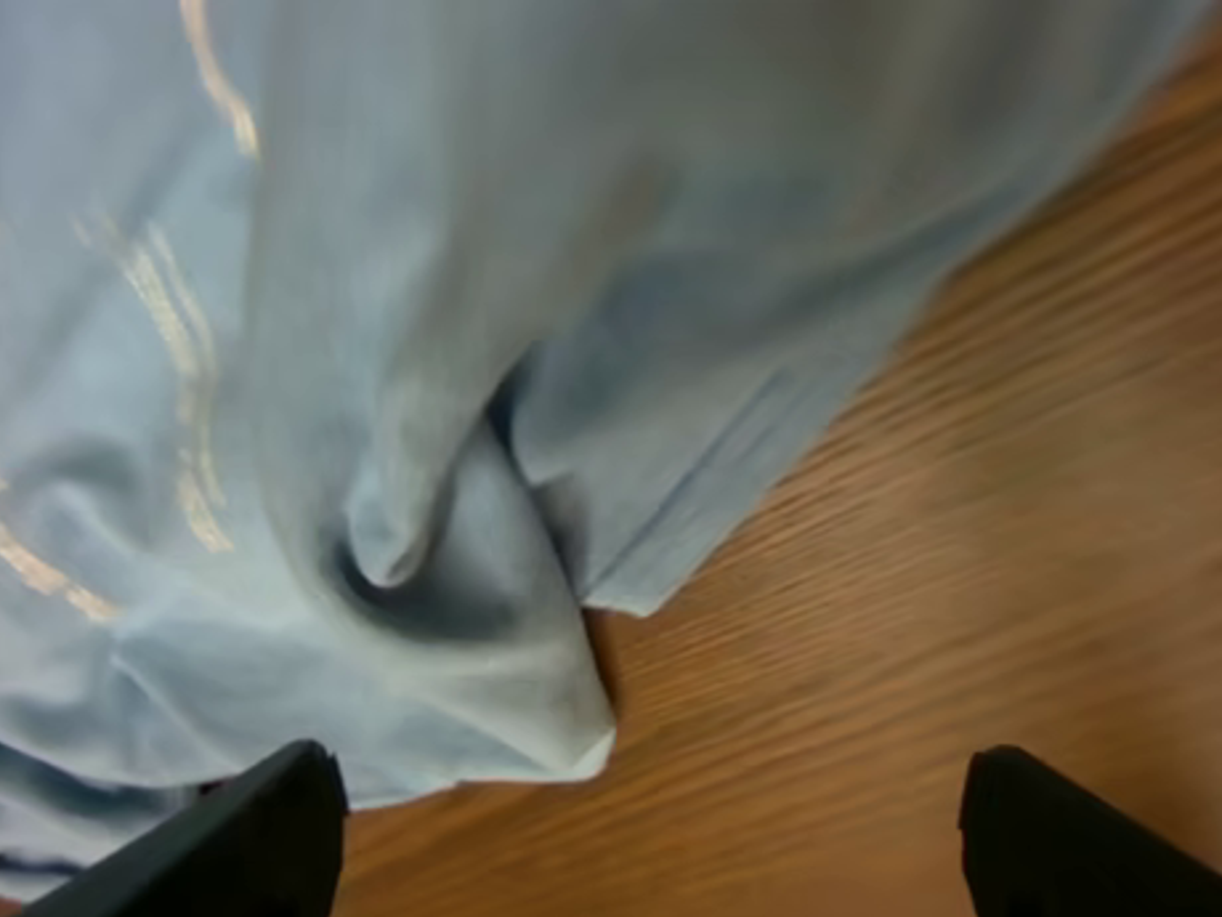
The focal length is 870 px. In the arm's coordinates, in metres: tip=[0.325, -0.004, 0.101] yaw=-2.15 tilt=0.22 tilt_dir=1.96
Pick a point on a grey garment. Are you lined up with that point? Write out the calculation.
Grey garment: at (596, 216)
Where the gripper would land: (719, 351)
Gap right in the picture ≈ -0.025 m
Gap up in the picture ≈ 0.028 m
Picture right, in the arm's axes = (cos(yaw), sin(yaw)) = (cos(-2.15), sin(-2.15)) = (-0.547, -0.837)
Picture up, in the arm's axes = (-sin(yaw), cos(yaw)) = (0.837, -0.547)
Move = gap right × picture right + gap up × picture up = -0.025 × (-0.547, -0.837) + 0.028 × (0.837, -0.547) = (0.037, 0.006) m
New position = tip + move = (0.325, -0.004) + (0.037, 0.006) = (0.362, 0.002) m
Distance to move = √(0.037² + 0.006²) = 0.037 m
Lined up (within 0.02 m)? 0.037 ≥ 0.02, so no
